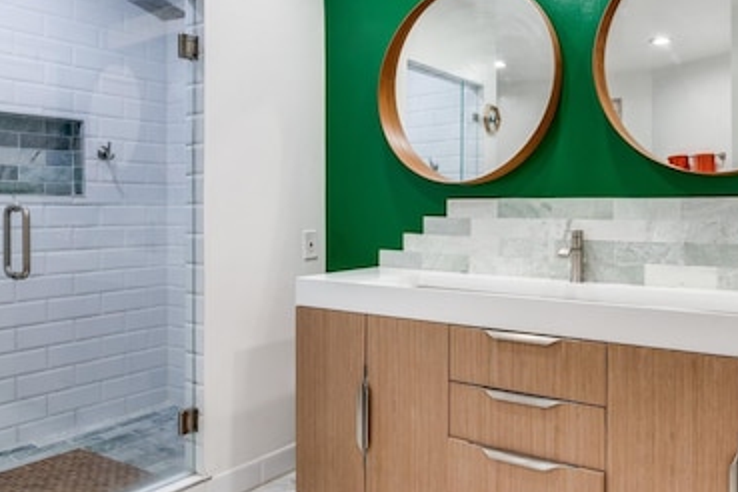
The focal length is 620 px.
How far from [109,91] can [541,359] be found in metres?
1.79

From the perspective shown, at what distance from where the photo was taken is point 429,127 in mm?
2585

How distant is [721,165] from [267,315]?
1.89 metres

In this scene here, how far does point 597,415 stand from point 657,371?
0.21 metres

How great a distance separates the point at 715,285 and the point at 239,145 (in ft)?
6.12

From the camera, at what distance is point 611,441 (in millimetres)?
1583

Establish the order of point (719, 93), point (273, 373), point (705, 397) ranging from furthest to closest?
point (273, 373) → point (719, 93) → point (705, 397)

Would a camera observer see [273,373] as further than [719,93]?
Yes

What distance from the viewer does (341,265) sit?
2.95 meters

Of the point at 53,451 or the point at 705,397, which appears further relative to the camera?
the point at 53,451

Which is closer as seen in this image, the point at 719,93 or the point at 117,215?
the point at 719,93

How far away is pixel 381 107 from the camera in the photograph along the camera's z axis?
105 inches

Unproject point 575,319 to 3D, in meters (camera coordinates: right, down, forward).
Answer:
(0.56, 0.20, 1.64)

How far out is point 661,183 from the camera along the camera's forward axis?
1969 mm

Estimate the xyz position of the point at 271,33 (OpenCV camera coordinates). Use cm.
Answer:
(-40, -91, 272)

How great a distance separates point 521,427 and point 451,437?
0.83 feet

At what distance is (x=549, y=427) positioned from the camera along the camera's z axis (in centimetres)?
171

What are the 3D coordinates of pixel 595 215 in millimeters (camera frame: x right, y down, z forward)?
(809, -110, 2129)

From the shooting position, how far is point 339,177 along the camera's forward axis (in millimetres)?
2936

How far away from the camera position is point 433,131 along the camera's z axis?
257cm

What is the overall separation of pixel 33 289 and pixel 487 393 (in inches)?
61.3

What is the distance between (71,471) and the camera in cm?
242

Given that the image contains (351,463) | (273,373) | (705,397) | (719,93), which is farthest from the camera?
(273,373)
